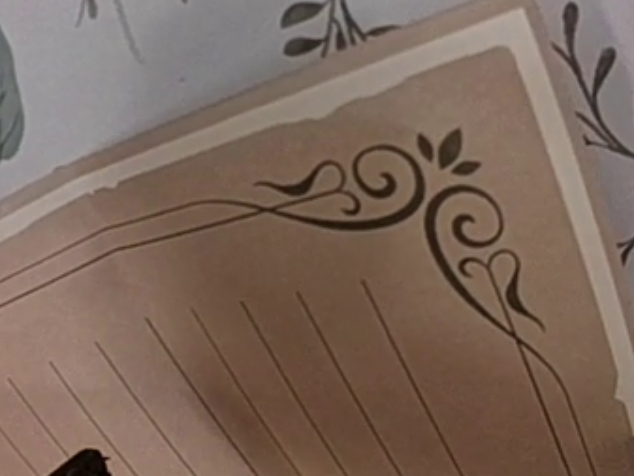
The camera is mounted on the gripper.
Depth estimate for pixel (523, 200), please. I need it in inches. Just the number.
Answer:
4.3
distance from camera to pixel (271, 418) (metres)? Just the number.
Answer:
0.128
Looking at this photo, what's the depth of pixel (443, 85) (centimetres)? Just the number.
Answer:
10.1
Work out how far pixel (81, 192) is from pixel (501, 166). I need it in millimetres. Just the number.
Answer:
74
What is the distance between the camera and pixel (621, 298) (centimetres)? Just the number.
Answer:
11.7
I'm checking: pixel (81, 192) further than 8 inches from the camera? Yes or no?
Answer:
no
